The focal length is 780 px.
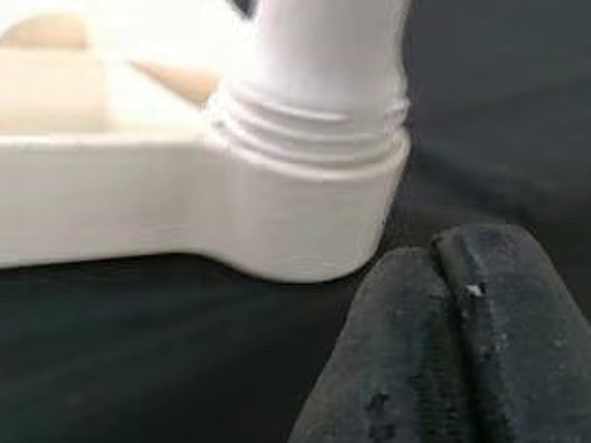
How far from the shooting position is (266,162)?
0.670 ft

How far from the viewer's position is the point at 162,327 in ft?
0.670

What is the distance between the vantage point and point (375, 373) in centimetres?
6.7

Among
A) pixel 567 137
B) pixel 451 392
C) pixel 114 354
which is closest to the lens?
pixel 451 392

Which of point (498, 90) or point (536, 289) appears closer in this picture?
point (536, 289)

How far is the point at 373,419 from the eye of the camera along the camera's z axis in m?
0.063

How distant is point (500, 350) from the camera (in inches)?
2.59

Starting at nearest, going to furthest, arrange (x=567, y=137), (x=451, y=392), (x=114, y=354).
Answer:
(x=451, y=392) < (x=114, y=354) < (x=567, y=137)

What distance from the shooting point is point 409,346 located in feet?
0.226

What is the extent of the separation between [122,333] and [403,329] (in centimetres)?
14.0

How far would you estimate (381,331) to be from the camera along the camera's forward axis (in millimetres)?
72

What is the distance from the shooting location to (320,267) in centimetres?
21.9

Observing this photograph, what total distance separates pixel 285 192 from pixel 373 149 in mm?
26

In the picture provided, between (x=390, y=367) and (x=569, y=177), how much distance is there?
26.1cm

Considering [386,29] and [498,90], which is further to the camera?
[498,90]

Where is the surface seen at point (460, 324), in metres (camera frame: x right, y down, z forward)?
(0.016, 0.010, 0.073)

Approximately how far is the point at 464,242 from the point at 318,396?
0.025 meters

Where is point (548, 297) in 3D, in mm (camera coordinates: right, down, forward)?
(24, 7, 73)

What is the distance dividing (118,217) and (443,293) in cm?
14.8

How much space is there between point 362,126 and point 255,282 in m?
0.054

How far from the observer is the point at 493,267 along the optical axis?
0.077 m

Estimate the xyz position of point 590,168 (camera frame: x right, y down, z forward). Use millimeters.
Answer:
(125, -23, 317)

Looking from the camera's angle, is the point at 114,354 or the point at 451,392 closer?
the point at 451,392
